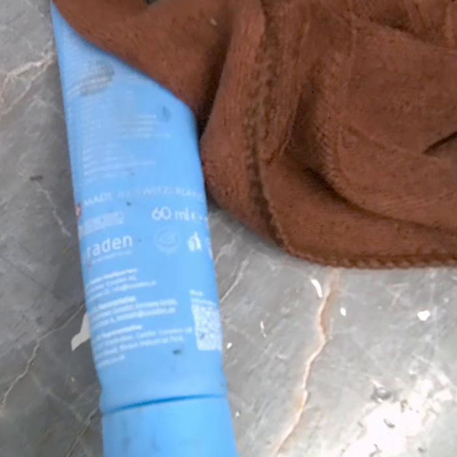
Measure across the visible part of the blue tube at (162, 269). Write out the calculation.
Physical size: about 3.0 cm
Opposite edges: (83, 278), (212, 264)
Size in the image = sqrt((212 - 83)^2 + (278 - 264)^2) = 130 px
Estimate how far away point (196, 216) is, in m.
0.109
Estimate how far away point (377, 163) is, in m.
0.138
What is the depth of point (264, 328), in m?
0.134
